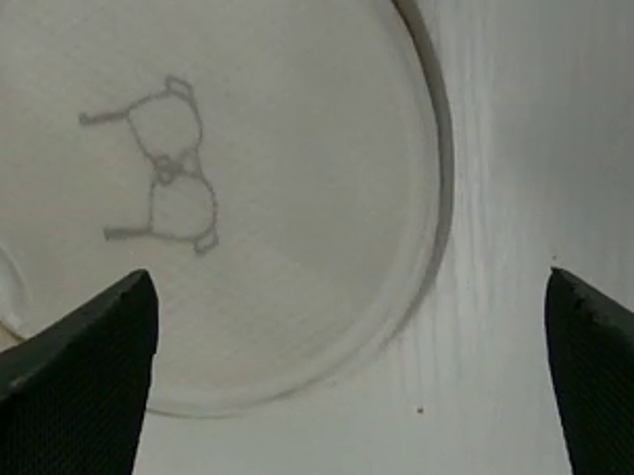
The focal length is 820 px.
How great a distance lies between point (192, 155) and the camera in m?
0.258

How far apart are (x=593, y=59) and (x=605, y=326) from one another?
0.112 m

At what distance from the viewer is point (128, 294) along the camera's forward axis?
135 millimetres

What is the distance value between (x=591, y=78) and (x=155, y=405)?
17.6 cm

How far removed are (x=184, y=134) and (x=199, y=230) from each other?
31 millimetres

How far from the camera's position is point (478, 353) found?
0.239 metres

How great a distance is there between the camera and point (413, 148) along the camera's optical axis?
23.2 centimetres

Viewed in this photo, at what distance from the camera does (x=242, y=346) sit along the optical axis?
27.1cm

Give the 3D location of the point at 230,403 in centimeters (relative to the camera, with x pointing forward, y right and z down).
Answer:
(27.4, -2.8, 5.4)

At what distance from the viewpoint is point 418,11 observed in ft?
0.729

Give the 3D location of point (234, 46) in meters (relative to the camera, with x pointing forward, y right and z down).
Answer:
(0.244, -0.025, -0.058)

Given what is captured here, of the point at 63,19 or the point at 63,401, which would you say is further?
the point at 63,19

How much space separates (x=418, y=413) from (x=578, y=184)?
3.46 inches

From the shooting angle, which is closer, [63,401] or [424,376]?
[63,401]

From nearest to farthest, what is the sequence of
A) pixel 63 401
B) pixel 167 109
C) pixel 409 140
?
pixel 63 401, pixel 409 140, pixel 167 109

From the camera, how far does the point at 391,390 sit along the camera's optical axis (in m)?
0.256

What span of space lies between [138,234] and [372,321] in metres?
0.080

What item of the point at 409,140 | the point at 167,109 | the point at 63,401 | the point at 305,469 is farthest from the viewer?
the point at 305,469

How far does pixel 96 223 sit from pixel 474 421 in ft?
0.435

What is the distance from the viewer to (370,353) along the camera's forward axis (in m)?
0.255

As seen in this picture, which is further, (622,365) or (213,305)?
(213,305)

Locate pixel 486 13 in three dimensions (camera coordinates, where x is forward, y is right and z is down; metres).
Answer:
(0.213, 0.046, -0.060)

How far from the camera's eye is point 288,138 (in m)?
0.250
